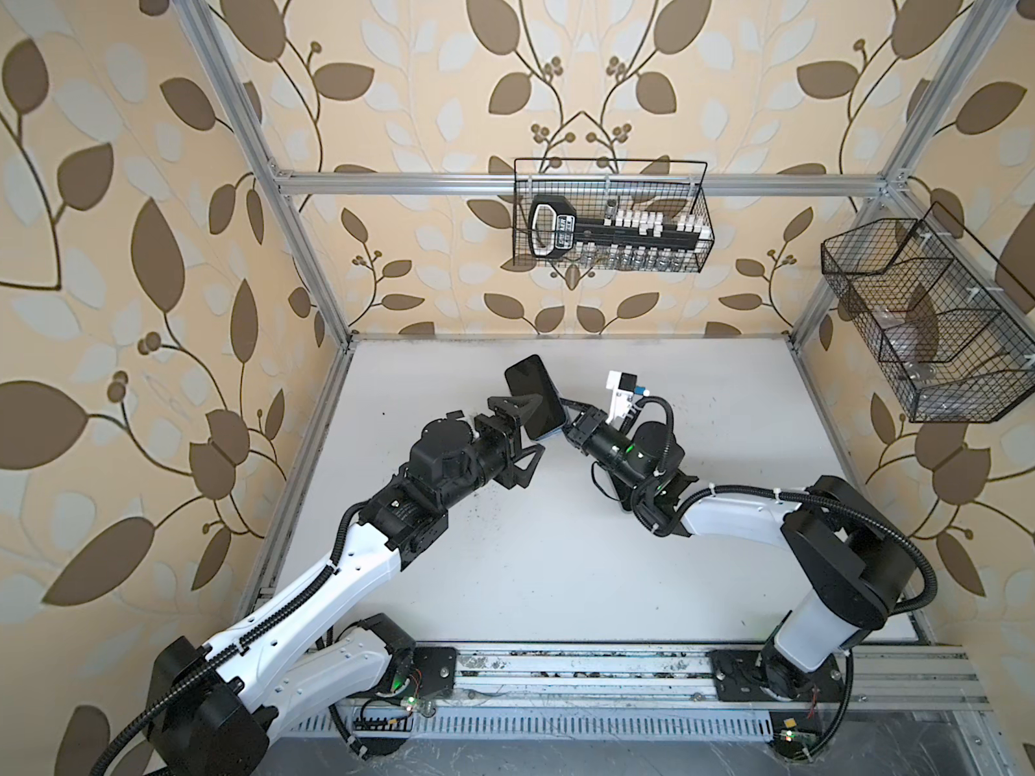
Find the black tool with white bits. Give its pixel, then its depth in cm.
(625, 237), 83.9 cm
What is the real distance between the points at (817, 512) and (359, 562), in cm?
49.2
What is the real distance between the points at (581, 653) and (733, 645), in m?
0.25
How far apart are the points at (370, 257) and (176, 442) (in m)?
0.55
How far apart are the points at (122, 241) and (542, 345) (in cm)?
81.1
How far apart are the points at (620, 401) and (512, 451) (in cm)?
21.1
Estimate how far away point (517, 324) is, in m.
1.24
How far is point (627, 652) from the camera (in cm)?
78.4
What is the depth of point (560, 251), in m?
0.89
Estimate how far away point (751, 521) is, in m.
0.55
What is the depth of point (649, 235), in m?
0.83
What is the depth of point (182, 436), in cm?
72.6
